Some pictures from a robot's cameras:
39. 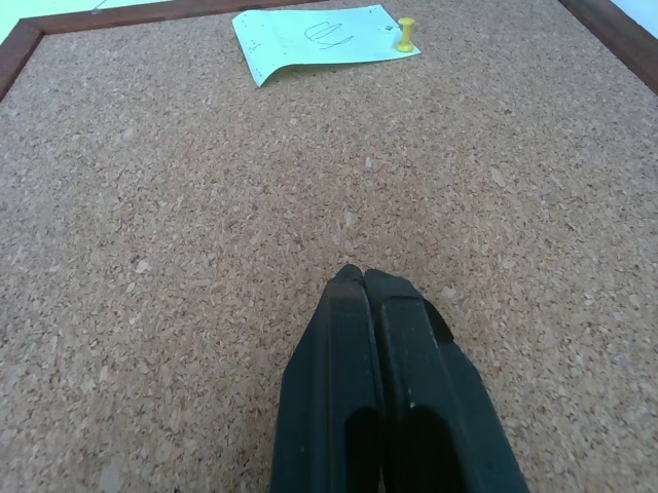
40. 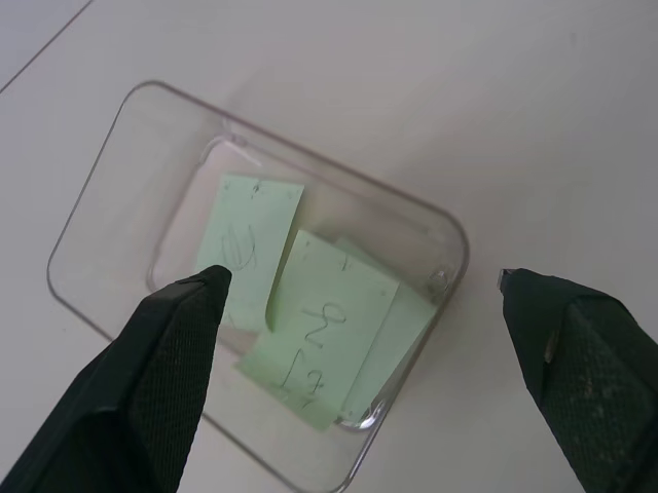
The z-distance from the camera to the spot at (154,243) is 232 mm.
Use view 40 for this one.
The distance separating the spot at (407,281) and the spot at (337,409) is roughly 64 mm.
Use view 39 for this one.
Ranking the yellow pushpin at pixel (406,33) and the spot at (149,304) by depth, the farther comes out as the yellow pushpin at pixel (406,33).
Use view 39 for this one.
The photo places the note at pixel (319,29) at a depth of 187 mm.
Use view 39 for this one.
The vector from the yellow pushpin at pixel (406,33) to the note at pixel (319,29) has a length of 42 mm.
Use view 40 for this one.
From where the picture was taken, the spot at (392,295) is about 171 mm away.
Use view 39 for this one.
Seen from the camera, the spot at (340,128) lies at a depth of 144 mm.
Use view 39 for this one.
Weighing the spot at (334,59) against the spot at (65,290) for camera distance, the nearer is the spot at (65,290).
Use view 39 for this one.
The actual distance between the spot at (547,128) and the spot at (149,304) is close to 138 mm.
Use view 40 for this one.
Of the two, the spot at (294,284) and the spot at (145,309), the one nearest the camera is the spot at (145,309).
